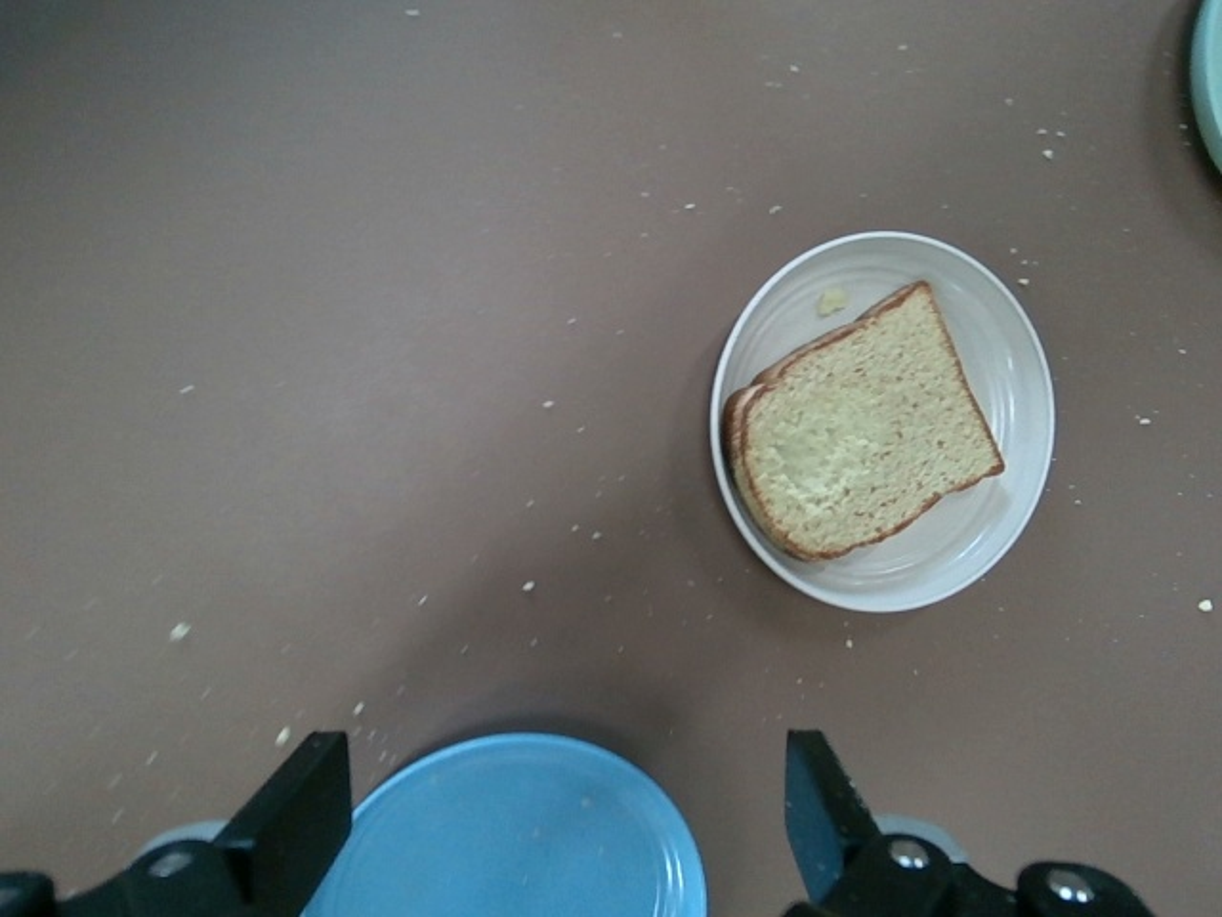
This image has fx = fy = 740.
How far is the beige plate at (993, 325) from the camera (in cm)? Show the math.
Actual size: about 19.8 cm
Opposite edges: (882, 232), (882, 612)
Apparent size = 612 - 232 = 380 px
Depth = focal length * actual size / apparent size = 740 * 19.8 / 380 = 38.6 cm
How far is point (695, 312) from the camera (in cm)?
38.8
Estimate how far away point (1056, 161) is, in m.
0.426
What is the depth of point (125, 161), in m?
0.334
